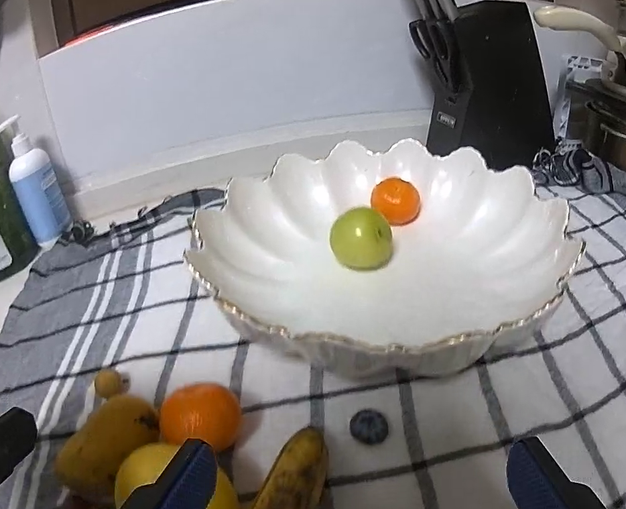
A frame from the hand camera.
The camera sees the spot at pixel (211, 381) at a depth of 264 mm.
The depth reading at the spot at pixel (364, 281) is 325 mm.
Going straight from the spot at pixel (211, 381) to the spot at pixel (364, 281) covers 141 mm.
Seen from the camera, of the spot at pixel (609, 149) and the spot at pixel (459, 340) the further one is the spot at pixel (609, 149).
